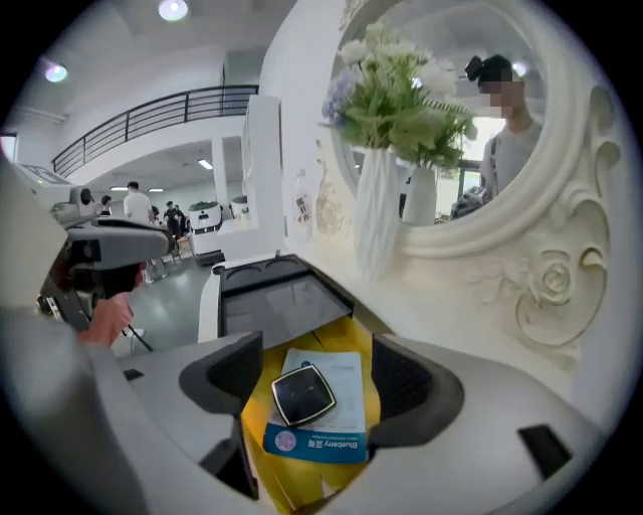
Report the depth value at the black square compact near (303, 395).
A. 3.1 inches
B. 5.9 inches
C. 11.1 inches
B
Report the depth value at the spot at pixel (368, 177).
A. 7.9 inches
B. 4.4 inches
A
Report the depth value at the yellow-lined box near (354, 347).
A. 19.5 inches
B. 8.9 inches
B
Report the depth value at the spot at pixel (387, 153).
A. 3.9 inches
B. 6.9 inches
B
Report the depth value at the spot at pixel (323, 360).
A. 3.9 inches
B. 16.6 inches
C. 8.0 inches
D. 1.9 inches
C
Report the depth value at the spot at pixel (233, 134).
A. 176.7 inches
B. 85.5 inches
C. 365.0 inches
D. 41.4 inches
B
